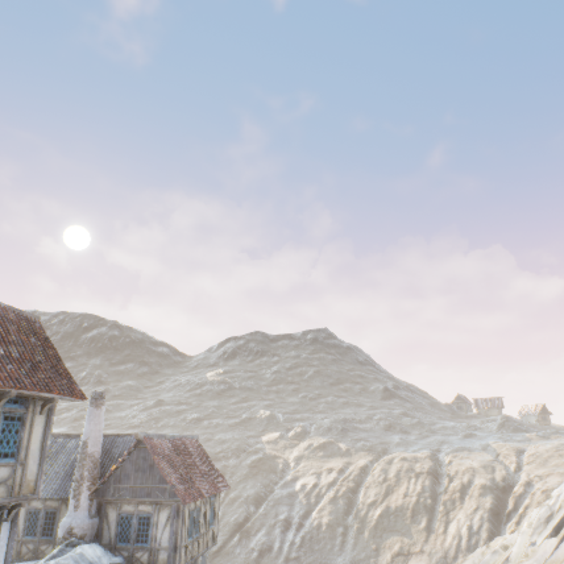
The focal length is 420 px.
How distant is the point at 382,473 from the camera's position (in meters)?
51.6

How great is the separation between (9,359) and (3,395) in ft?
4.55

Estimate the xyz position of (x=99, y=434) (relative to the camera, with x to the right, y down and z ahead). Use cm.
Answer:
(-892, 765, 2024)

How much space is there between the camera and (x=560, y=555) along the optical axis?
85.3ft

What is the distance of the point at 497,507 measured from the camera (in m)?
40.7

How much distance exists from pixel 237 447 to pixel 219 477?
42386 mm

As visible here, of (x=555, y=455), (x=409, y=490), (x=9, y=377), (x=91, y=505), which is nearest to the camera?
(x=9, y=377)

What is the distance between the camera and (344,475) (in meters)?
53.8

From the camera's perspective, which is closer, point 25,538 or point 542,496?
point 25,538

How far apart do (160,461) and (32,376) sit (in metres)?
8.95

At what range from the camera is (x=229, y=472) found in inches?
2208

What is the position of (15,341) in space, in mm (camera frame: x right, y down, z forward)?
(-8295, 2015, 13300)

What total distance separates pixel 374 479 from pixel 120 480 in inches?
1584

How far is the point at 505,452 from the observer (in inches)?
2177

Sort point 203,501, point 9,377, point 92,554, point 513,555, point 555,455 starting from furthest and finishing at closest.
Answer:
point 555,455 > point 513,555 > point 203,501 > point 92,554 > point 9,377

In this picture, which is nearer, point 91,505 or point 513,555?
point 91,505

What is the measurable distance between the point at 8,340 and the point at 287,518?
133ft

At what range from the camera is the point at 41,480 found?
12.4 metres

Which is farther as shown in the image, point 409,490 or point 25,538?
point 409,490

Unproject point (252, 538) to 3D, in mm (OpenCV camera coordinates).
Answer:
(-3075, 26966, 41155)

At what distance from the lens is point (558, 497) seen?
30.6m

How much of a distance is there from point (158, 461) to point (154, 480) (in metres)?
0.89

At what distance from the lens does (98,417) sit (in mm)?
20458
